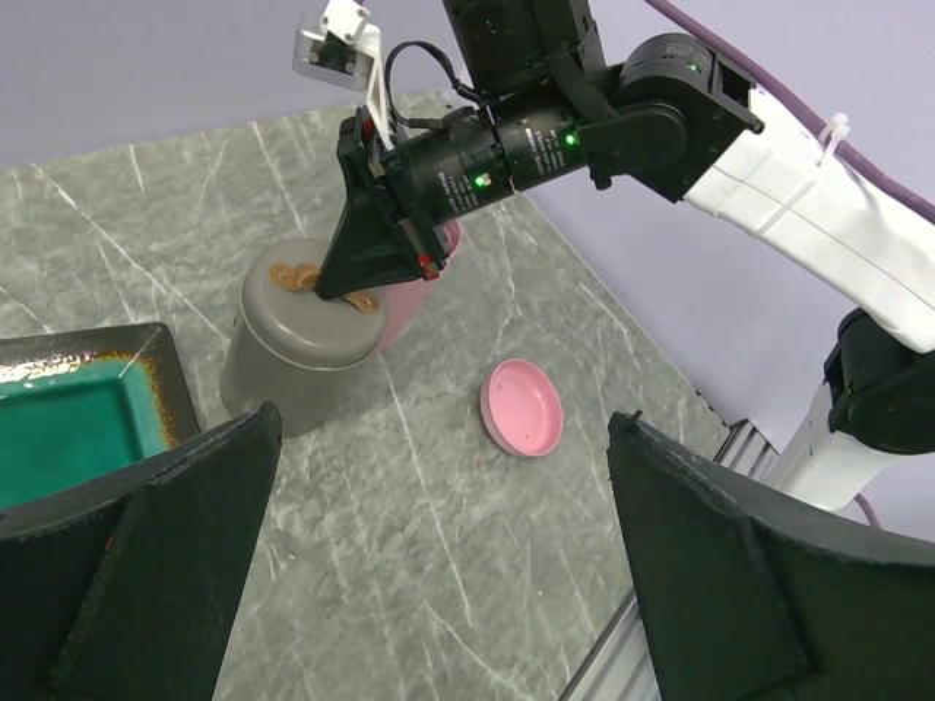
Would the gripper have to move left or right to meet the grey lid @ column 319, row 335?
left
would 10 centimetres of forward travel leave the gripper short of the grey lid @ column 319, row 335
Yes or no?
yes
